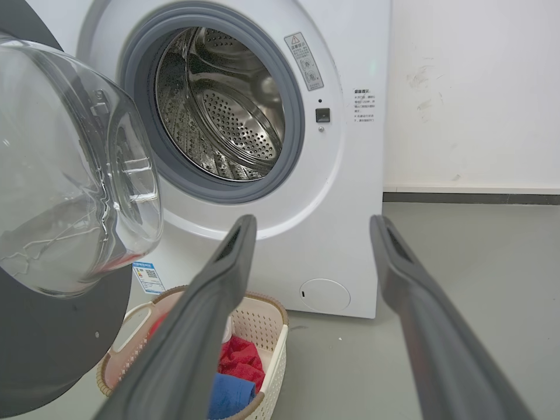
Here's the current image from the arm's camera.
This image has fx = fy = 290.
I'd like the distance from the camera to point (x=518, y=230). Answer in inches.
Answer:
I'd say 33.7 in.
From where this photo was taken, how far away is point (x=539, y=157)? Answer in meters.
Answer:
Approximately 0.877 m.
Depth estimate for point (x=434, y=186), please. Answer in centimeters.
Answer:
103.1 cm from the camera.
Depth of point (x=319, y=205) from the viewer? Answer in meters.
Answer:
Point (x=319, y=205) sits about 0.515 m away.
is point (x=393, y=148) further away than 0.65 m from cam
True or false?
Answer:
true
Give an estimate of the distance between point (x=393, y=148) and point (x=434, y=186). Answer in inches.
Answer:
Roughly 8.6 in.
